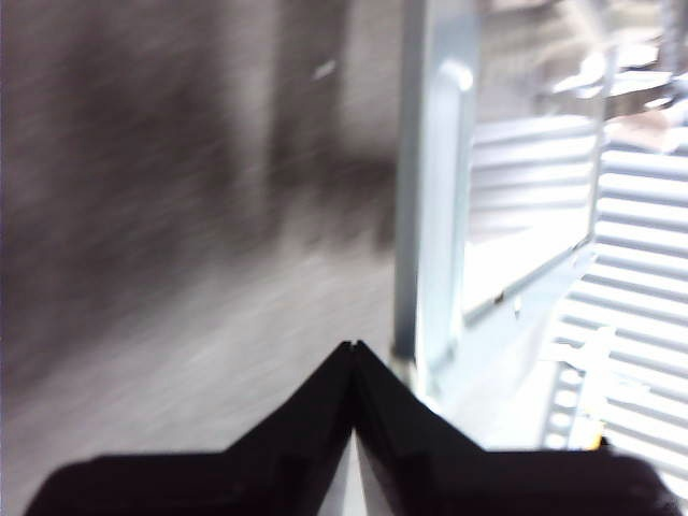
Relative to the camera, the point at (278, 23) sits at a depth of 145 mm.
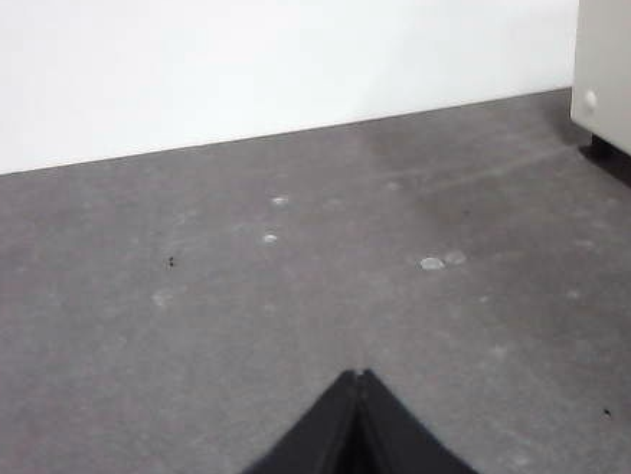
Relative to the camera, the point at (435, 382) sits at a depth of 345 mm.
